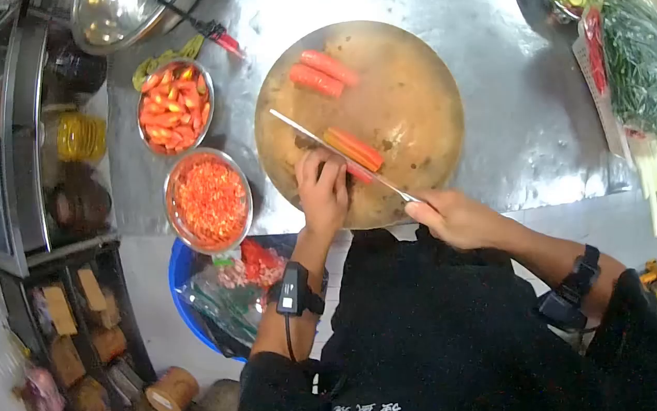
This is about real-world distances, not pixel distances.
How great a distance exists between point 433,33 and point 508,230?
0.368 meters

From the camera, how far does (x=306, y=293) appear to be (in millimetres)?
414

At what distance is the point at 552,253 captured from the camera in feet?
0.923

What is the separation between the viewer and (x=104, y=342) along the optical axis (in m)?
1.233

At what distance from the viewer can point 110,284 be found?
128.6cm

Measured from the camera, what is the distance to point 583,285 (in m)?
0.262

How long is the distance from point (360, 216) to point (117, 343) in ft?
5.226

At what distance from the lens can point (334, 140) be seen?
1.609 feet

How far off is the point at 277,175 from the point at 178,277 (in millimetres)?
587

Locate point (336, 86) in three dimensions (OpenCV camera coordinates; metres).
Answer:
(0.011, -0.186, 0.477)

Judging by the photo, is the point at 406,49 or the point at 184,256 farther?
the point at 184,256

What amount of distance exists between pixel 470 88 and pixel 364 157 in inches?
8.92

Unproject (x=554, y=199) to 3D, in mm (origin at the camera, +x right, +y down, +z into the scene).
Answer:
(424, -1, 494)

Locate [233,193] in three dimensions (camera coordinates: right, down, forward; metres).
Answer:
(-0.176, -0.019, 0.572)

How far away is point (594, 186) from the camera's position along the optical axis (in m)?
0.472

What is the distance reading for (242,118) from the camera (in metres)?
0.555

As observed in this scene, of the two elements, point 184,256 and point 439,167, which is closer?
point 439,167

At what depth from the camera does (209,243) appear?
574mm

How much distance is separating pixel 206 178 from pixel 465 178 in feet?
1.512

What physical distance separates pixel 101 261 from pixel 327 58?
4.549 ft
